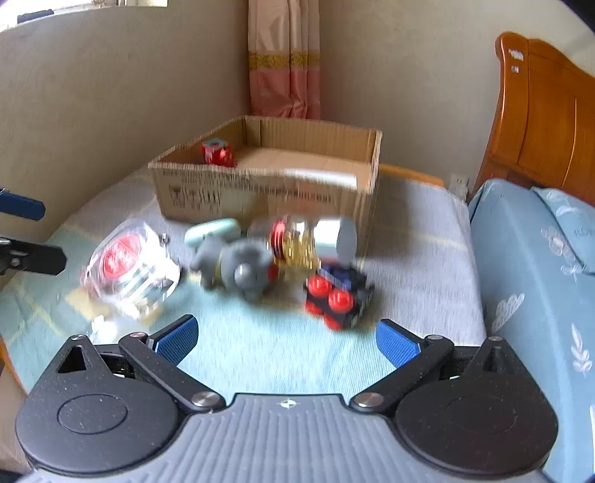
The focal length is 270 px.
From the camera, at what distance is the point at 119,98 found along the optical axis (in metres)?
0.42

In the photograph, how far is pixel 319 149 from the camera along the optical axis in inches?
18.10

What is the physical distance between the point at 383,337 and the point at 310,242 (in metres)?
0.12

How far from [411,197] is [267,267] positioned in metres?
0.28

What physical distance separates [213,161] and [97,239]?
190 millimetres

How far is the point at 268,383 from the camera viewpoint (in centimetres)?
18.3

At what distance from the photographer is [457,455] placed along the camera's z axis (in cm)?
3.3

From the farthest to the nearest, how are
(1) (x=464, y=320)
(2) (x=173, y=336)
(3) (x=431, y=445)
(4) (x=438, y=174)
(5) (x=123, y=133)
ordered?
(4) (x=438, y=174) → (5) (x=123, y=133) → (1) (x=464, y=320) → (2) (x=173, y=336) → (3) (x=431, y=445)

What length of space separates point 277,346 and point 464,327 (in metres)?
0.17

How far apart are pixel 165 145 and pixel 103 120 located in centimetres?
20.4

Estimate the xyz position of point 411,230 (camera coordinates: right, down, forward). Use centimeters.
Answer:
(15.6, -3.0, 32.4)

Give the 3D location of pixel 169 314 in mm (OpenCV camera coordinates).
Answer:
(-105, 53, 226)

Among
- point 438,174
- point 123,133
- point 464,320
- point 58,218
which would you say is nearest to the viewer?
point 464,320

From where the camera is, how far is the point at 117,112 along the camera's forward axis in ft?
1.40

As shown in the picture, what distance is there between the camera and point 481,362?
0.06 m

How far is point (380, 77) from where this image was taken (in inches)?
35.48

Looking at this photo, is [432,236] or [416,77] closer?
[432,236]

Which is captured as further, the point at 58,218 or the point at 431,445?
the point at 58,218

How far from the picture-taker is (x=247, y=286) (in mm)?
216

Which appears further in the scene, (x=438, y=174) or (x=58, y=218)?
(x=438, y=174)

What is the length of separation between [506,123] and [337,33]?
0.73m

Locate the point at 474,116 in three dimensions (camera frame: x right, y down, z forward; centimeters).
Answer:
(76.2, -56.5, 83.0)

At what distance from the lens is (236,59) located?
725 millimetres
